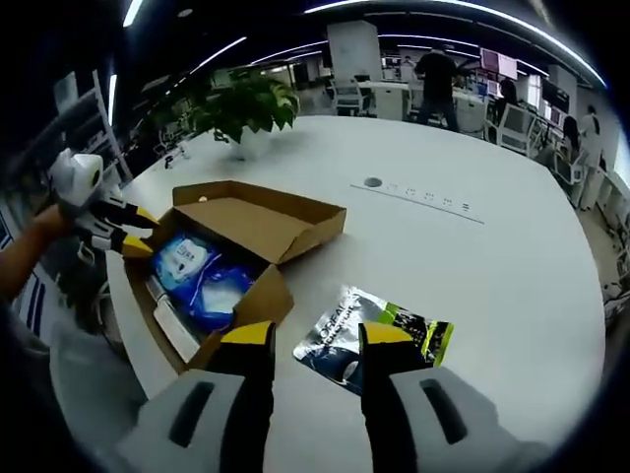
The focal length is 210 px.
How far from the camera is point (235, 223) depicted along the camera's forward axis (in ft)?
0.988

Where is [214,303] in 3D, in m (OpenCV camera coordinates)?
(-0.128, 0.088, 0.228)

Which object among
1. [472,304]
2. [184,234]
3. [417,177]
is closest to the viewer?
[472,304]

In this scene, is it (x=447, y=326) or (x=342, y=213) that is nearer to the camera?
(x=447, y=326)

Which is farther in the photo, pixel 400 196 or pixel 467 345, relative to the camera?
pixel 400 196

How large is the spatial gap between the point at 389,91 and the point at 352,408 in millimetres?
3156

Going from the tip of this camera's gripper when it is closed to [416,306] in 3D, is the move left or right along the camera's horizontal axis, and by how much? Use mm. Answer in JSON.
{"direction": "right", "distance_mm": 118}

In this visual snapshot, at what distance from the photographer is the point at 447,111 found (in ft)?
6.087

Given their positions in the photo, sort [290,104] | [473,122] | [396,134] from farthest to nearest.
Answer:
[473,122], [396,134], [290,104]

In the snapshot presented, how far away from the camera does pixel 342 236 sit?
342 millimetres

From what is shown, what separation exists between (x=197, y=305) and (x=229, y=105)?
55.0 centimetres

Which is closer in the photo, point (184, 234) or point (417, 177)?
point (184, 234)

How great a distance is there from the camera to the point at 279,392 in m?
0.180

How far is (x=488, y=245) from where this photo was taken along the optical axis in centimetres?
26.6

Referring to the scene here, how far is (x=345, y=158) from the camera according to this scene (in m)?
0.557

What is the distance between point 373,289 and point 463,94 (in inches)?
124.46

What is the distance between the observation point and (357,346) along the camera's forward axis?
0.209 m

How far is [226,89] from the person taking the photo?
1.485ft

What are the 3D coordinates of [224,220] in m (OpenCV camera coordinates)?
(-0.144, -0.020, 0.307)

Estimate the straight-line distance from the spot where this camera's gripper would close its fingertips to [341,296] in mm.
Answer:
140

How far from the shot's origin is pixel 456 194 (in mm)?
373

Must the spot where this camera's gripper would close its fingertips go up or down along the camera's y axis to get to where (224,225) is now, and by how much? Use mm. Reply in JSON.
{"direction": "up", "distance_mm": 67}

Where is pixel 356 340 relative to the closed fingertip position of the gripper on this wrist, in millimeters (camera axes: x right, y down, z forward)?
(36, 69, 87)

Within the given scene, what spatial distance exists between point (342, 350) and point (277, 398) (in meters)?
0.096

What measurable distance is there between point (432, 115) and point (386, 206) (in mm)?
2565

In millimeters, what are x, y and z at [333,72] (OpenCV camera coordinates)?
(458, -4208, 4234)

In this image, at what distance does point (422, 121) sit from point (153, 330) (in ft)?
9.779
